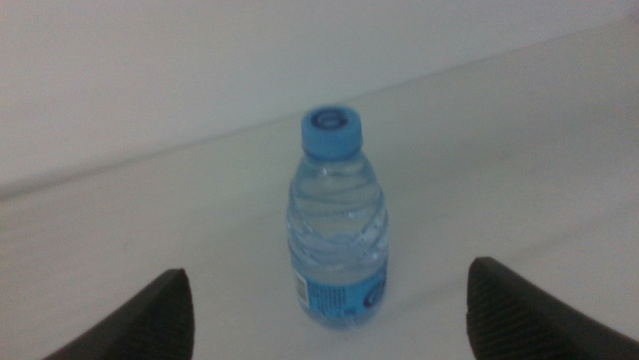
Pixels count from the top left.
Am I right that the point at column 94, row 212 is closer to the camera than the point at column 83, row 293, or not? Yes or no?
no

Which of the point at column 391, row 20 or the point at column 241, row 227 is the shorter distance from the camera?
point at column 241, row 227

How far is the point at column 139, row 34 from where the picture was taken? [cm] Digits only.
43.0

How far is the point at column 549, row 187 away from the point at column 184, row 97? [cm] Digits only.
37.7

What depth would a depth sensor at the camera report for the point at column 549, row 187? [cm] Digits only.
42.7

